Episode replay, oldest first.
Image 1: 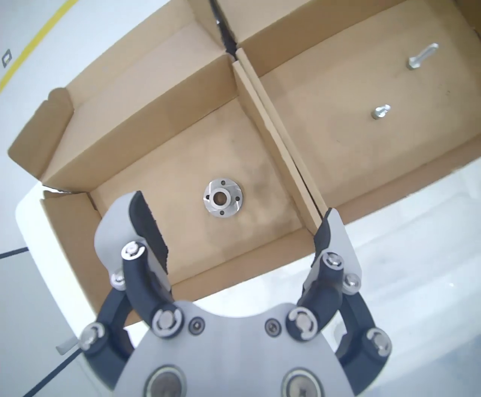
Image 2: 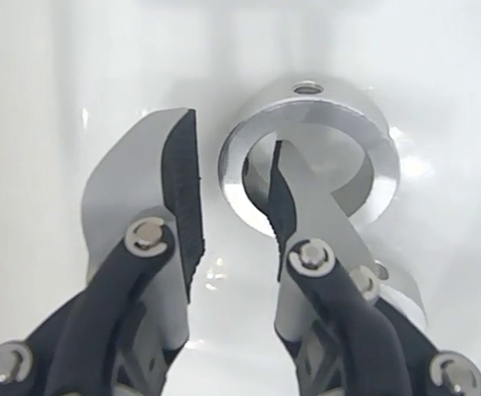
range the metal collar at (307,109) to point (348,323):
58 mm
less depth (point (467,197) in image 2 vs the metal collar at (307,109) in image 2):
The metal collar at (307,109) in image 2
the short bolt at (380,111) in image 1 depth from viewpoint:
206 mm
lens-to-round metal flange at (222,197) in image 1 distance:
246 mm
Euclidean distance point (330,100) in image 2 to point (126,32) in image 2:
61 mm
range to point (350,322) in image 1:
71 mm
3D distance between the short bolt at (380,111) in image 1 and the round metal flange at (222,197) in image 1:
223 mm
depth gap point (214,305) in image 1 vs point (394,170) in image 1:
55 mm
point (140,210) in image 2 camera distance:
93 mm
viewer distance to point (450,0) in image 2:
100 mm
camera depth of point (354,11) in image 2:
104 mm
